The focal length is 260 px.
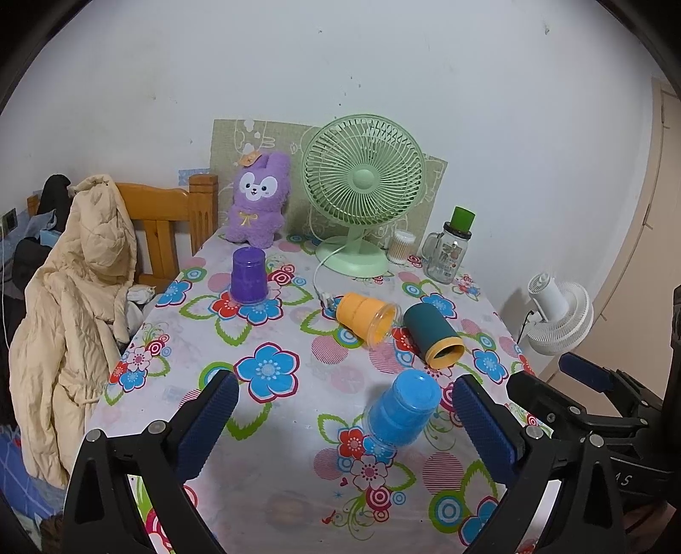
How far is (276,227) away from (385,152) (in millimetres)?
301

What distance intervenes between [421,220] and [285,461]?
2.129 ft

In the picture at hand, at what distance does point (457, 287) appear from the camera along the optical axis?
2.053ft

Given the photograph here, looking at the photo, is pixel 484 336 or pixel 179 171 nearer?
pixel 484 336

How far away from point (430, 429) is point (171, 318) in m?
0.408

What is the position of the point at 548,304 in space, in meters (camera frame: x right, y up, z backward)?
(0.664, -0.023, -0.656)

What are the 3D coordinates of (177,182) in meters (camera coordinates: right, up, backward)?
(-0.444, 0.310, -0.552)

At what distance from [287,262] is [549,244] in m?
0.915

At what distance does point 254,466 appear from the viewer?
0.217 m

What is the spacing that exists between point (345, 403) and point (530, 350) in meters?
1.117

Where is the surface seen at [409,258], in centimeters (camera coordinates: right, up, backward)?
(18.3, 10.7, -70.1)

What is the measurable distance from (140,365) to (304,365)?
235mm

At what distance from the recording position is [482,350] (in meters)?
0.439

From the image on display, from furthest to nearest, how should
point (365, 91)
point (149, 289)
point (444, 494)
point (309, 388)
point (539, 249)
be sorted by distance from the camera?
point (539, 249) → point (149, 289) → point (365, 91) → point (309, 388) → point (444, 494)

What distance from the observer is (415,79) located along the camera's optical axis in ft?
1.467

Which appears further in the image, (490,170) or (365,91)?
(490,170)

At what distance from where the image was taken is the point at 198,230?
1.944ft

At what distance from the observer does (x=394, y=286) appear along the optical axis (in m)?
0.564

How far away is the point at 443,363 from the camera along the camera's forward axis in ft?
1.287

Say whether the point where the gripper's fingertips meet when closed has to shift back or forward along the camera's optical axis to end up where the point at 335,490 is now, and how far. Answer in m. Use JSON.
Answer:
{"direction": "forward", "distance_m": 0.084}

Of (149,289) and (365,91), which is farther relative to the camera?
(149,289)

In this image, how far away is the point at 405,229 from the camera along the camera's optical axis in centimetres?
69.0

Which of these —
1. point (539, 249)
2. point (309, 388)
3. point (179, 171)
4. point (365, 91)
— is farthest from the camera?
point (539, 249)

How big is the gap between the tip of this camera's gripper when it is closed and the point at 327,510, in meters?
0.186

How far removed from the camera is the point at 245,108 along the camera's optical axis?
471 mm

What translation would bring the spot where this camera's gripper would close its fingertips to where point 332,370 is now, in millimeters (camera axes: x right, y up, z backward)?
(-14, -64, -216)

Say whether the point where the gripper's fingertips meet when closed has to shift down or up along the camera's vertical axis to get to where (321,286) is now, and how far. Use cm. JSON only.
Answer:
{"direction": "up", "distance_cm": 5.6}
